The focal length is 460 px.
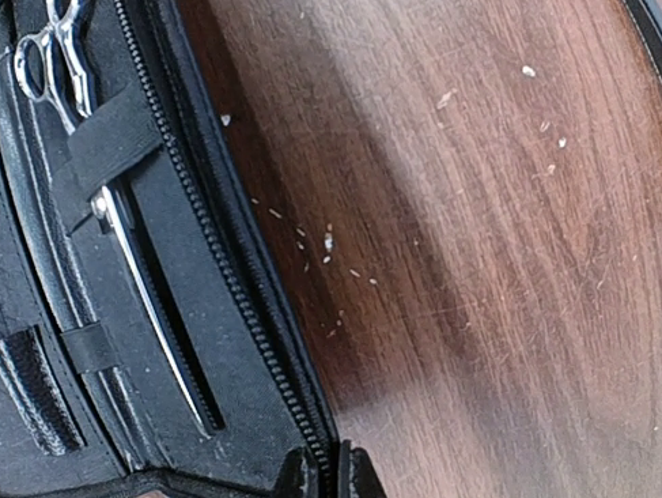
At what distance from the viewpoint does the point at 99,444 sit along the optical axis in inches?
6.29

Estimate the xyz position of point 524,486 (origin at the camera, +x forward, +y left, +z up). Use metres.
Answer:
(0.133, -0.065, -0.081)

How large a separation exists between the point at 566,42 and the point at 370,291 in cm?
9.2

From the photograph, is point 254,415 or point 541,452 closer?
point 254,415

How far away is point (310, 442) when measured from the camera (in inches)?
3.71

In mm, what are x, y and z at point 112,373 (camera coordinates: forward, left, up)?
(152, 79, -46)

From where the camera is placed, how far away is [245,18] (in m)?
0.129

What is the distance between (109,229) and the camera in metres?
0.119

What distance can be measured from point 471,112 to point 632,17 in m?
0.058

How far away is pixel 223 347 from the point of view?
0.108 meters

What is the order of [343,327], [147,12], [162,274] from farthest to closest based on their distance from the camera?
[343,327] → [162,274] → [147,12]

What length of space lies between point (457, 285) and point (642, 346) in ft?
0.207

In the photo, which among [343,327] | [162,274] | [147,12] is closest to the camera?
[147,12]

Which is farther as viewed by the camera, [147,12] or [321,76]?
[321,76]

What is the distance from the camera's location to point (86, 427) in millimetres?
159

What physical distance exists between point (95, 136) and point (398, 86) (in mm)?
84

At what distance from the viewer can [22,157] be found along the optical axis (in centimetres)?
14.7

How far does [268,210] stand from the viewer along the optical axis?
0.137m

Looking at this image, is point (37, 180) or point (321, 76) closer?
point (321, 76)

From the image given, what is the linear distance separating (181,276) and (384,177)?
0.200ft

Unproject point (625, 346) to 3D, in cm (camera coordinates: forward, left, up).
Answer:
(11.8, -8.9, -3.0)

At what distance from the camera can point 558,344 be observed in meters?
0.123

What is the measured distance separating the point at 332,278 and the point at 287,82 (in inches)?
2.34
